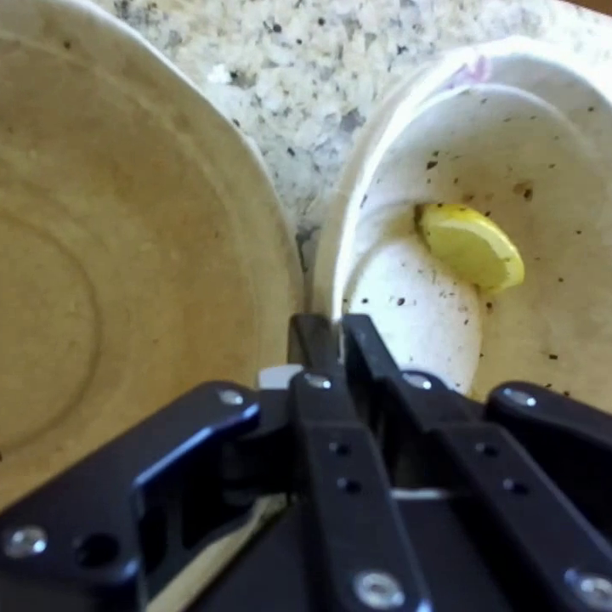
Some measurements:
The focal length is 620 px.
What's the distance from my viewpoint to the lemon wedge?
Approximately 25cm.
how long is the lemon wedge
Approximately 5cm.
